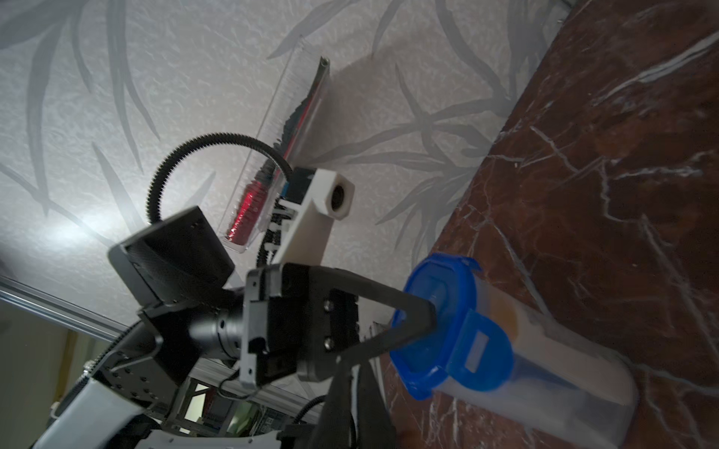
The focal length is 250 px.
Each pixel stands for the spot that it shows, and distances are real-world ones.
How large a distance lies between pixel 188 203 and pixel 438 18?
0.62 meters

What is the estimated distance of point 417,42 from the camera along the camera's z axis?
484 millimetres

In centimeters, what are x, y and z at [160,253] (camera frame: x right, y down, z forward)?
(-13.2, 1.8, 17.4)

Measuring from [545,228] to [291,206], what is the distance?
285 mm

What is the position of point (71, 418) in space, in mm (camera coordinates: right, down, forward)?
(-246, 159, 222)

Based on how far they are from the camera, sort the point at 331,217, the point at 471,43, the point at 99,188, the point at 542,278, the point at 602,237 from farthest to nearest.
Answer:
the point at 99,188, the point at 471,43, the point at 542,278, the point at 602,237, the point at 331,217

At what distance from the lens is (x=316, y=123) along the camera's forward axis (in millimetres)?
520

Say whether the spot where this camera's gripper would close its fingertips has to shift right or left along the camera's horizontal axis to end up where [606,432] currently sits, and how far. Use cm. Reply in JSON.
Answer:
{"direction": "right", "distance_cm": 16.5}

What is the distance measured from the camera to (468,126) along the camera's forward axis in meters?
0.52

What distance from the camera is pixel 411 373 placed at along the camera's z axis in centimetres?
15.6

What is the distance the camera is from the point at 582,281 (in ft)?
0.75

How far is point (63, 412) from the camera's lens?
0.747 ft

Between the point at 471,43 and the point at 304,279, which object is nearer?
the point at 304,279

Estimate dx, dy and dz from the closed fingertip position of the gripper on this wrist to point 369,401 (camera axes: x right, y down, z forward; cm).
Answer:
(0.5, -0.4, -2.3)

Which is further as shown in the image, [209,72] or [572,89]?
[209,72]

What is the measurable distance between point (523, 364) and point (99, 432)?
35.2cm

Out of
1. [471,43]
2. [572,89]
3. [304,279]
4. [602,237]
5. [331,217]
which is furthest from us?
[471,43]

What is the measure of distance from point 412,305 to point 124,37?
677 mm

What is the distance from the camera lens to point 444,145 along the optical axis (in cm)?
53.3

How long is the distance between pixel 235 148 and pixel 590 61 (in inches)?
23.29

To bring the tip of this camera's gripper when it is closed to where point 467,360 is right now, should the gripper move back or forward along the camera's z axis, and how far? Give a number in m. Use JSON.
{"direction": "forward", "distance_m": 0.036}

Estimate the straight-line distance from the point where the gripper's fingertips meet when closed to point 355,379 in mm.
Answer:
77

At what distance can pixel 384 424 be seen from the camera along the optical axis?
0.07 meters

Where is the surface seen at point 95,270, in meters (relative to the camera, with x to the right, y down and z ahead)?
(-0.599, 0.098, 0.591)

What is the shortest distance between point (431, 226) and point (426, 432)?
36.4 cm

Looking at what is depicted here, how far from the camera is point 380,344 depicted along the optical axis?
15.0 cm

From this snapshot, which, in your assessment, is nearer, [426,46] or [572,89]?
[572,89]
